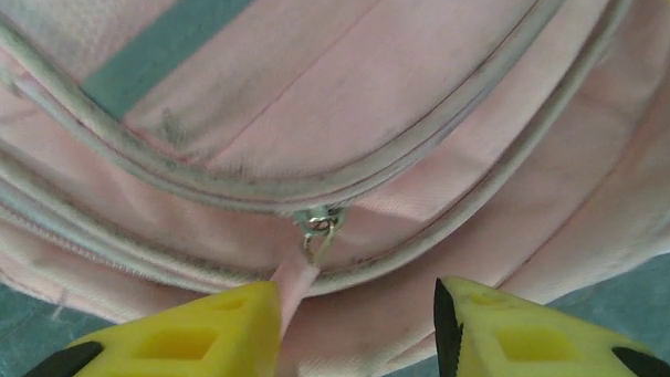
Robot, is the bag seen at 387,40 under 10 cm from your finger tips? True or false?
True.
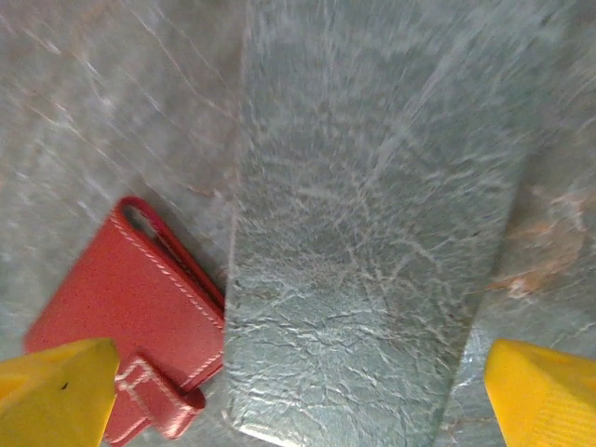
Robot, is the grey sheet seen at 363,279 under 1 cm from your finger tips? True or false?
False.
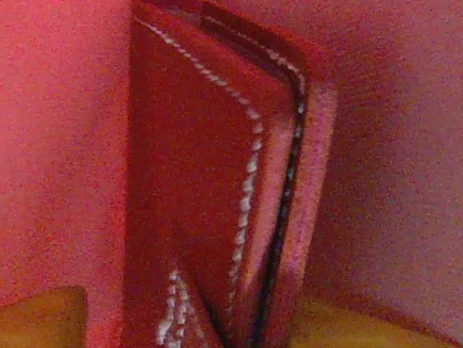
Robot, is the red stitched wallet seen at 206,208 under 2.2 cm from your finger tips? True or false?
False.
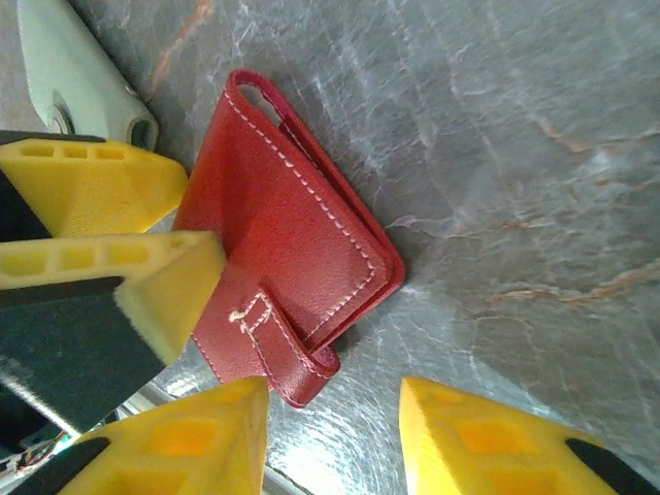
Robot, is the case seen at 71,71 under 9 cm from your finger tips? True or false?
False.
